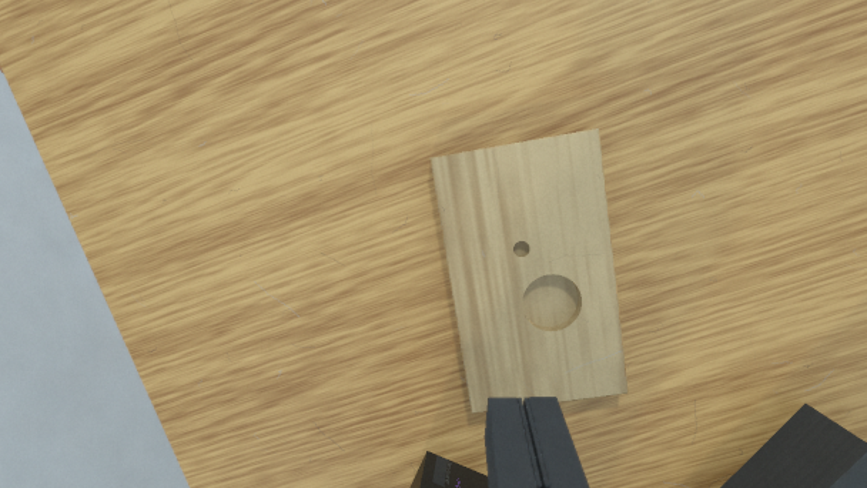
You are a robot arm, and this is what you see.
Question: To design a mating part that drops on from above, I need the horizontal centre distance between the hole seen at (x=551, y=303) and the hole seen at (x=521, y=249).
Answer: 2.3 centimetres

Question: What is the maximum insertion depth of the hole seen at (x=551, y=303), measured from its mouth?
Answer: 0.5 centimetres

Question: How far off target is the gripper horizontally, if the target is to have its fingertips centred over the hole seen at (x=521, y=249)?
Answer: 3.5 centimetres

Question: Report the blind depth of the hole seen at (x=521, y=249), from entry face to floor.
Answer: 0.3 centimetres

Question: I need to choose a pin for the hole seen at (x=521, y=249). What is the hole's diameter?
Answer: 0.6 centimetres

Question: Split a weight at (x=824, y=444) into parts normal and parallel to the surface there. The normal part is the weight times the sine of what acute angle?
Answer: 0 deg

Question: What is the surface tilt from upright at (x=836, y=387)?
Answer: 90 deg

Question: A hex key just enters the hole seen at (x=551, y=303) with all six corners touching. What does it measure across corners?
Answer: 2.1 centimetres

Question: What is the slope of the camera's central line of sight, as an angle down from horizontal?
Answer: 81 deg

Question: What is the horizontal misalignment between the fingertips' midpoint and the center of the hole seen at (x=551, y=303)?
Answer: 2.5 centimetres

